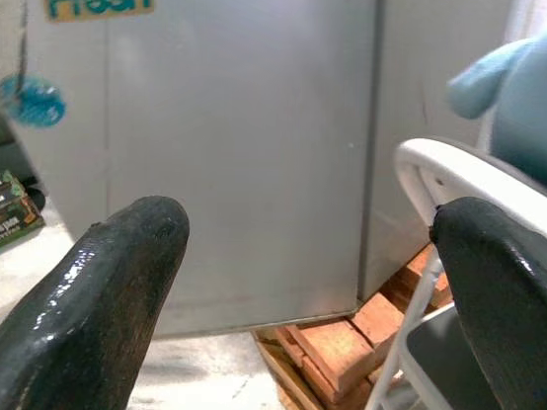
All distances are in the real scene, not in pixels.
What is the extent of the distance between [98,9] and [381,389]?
66.3 cm

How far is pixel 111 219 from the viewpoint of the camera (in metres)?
0.08

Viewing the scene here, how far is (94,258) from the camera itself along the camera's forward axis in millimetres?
66

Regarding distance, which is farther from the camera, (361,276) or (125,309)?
(361,276)

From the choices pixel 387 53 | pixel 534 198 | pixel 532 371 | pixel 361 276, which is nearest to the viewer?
pixel 532 371

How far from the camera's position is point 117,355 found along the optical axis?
0.07 metres

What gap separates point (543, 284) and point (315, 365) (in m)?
0.77

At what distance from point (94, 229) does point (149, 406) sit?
0.94 meters

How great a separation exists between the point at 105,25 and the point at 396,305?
0.73 metres

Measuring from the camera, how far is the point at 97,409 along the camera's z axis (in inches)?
2.51

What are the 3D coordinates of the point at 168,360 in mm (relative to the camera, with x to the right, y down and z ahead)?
(-247, 364, 954)

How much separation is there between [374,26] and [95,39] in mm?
309

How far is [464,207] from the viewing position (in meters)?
0.09

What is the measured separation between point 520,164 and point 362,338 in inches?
22.63

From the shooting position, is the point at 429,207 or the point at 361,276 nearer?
the point at 429,207

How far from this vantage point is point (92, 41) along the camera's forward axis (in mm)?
415

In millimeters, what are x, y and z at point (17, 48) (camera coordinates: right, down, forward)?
(-267, -163, 415)

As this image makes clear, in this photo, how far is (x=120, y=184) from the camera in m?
0.52

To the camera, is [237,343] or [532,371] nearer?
[532,371]

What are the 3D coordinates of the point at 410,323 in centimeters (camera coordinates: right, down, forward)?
(18.0, 15.6, 52.7)

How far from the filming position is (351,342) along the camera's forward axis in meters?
0.74

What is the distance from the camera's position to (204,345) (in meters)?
0.97

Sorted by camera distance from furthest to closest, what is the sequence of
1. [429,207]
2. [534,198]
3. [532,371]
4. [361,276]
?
1. [361,276]
2. [429,207]
3. [534,198]
4. [532,371]
